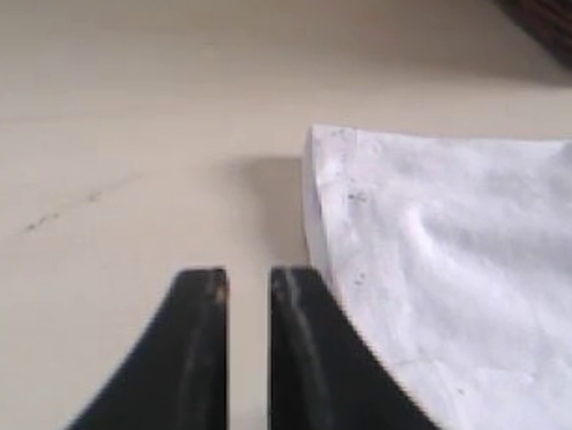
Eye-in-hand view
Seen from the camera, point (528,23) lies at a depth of 51.0 centimetres.
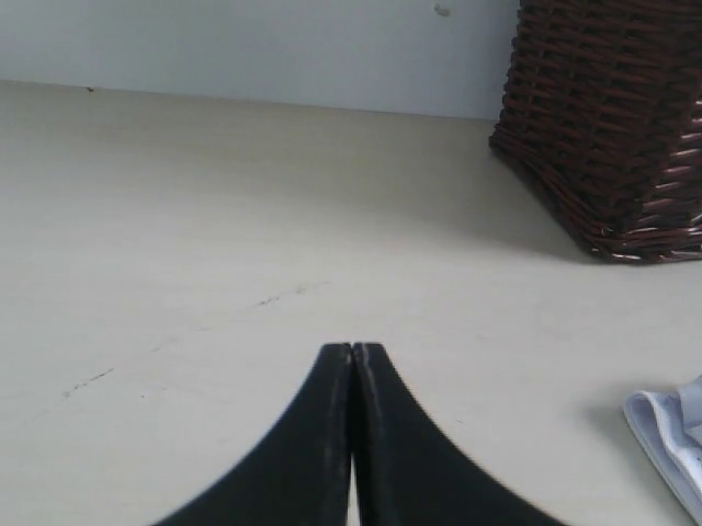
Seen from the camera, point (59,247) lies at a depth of 41.1 centimetres.
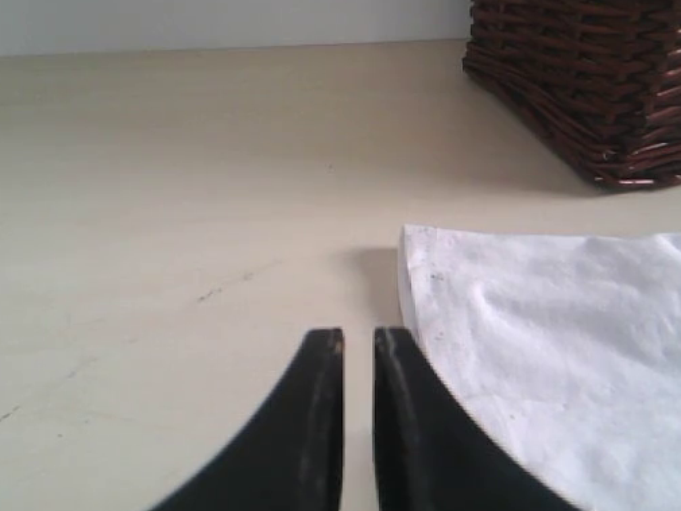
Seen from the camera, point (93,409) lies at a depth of 32.6 centimetres.
